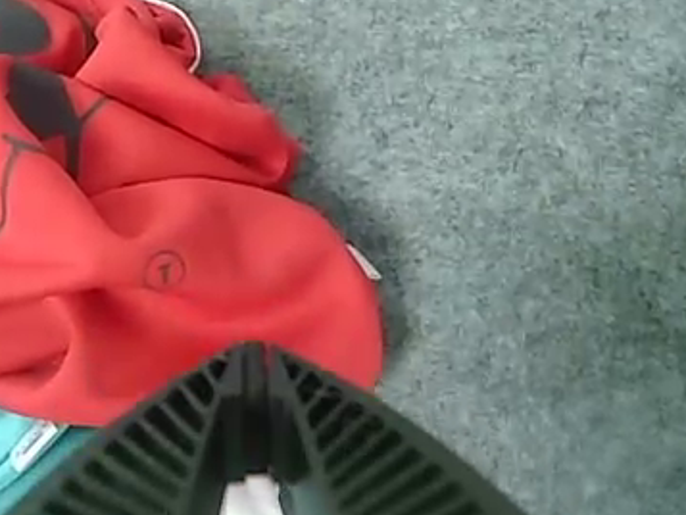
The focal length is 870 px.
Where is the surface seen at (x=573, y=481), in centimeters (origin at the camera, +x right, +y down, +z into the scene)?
(6.9, 6.7, 26.7)

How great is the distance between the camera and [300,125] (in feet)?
1.019

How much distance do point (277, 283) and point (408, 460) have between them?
0.460ft

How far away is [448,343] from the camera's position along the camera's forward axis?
0.282 metres

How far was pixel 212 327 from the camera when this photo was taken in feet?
0.782

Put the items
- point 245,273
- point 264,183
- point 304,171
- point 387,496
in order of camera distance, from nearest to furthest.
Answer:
point 387,496 < point 245,273 < point 264,183 < point 304,171

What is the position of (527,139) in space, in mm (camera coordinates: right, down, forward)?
(63, -41, 298)

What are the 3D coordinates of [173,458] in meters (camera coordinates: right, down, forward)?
(-0.020, 0.024, 0.102)

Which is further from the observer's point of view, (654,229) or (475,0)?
(475,0)

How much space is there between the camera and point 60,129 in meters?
0.242

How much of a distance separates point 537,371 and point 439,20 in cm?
13.1

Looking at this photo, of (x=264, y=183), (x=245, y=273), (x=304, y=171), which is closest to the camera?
(x=245, y=273)

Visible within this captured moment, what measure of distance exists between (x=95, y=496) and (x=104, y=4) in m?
0.245

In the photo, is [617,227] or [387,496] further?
[617,227]

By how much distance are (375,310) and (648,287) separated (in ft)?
0.295

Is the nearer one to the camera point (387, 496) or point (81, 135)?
point (387, 496)

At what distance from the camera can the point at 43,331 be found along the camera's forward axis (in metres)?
0.222

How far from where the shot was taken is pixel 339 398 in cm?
11.7

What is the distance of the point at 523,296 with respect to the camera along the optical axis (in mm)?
283

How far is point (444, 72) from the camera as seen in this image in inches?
12.18

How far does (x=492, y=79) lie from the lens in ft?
1.004

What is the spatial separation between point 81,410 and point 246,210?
7.0cm

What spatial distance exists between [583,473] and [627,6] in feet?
0.528
